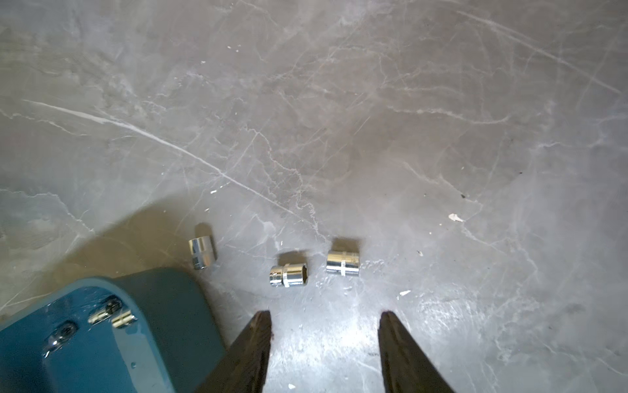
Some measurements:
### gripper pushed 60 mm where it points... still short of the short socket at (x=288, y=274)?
Yes.

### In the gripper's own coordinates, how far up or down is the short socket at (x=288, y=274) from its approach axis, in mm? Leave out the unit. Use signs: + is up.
-47

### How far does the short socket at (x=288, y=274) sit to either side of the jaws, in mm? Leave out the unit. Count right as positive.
-25

